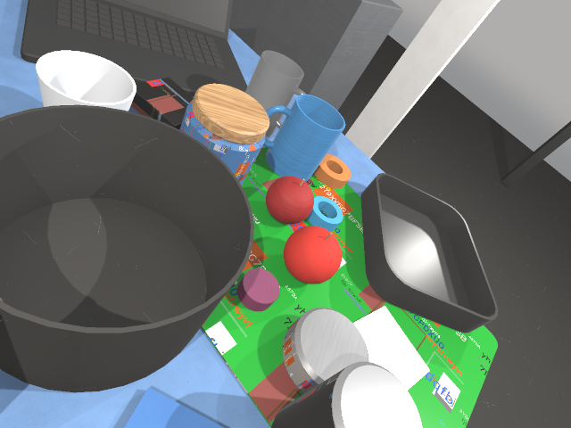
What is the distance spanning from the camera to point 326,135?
1.615ft

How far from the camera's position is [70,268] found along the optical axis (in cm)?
31.5

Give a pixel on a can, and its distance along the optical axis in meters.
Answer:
(321,347), 0.343 meters

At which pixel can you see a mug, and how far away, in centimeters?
(303,136), 49.6 centimeters

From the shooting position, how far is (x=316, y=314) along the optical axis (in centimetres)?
36.5

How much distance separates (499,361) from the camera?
4.794 ft

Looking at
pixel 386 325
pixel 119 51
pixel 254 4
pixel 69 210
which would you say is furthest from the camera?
pixel 254 4

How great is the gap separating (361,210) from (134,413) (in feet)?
1.398

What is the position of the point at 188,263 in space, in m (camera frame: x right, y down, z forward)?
(-0.101, 0.052, 0.372)

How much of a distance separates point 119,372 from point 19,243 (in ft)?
0.507

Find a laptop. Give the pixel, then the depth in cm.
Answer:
(140, 37), 60.1 cm

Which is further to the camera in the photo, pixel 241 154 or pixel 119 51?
pixel 119 51

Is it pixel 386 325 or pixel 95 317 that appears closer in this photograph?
pixel 95 317

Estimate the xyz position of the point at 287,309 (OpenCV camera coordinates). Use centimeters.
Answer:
(0.2, 10.6, 39.6)

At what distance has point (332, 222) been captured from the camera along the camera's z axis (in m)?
0.500

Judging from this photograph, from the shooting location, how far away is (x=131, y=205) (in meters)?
0.387

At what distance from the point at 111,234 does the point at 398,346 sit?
346 mm

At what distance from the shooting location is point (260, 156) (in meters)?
0.557

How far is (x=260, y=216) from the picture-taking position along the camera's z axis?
47.2 centimetres

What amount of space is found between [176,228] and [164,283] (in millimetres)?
70
